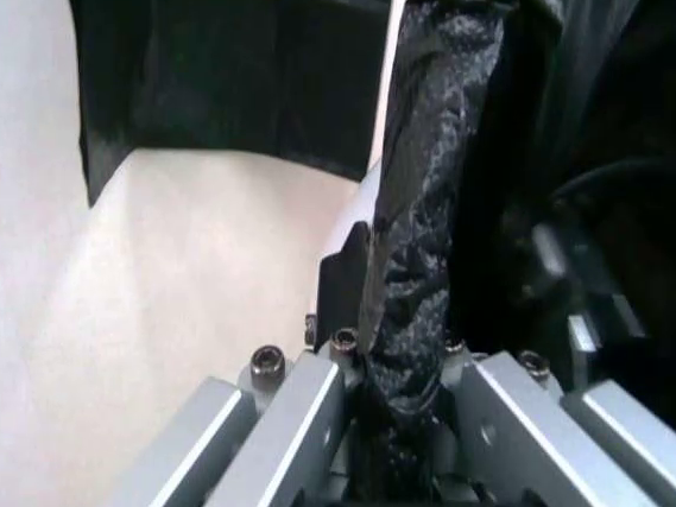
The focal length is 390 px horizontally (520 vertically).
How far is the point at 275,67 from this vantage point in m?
0.335

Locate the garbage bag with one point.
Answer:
(418, 196)

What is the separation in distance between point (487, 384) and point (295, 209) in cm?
36.6

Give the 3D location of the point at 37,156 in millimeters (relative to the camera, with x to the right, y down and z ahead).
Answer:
(-247, -60, 313)

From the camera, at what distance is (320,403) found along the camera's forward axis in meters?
0.077

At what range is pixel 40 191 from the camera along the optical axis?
32.5 centimetres

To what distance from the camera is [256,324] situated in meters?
0.468

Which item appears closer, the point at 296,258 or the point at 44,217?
the point at 44,217

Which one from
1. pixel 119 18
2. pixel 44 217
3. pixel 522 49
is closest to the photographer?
pixel 522 49

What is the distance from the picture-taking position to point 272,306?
1.534 ft

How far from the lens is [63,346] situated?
15.17 inches

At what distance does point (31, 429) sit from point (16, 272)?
145 mm

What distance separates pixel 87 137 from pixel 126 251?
0.482 ft

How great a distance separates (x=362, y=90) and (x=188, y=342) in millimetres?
287

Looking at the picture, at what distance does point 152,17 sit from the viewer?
11.96 inches

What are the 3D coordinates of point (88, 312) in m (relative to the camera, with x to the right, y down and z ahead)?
(-0.250, 0.045, 0.384)

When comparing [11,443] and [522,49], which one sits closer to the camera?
[522,49]

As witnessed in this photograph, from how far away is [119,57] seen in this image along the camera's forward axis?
0.273 metres
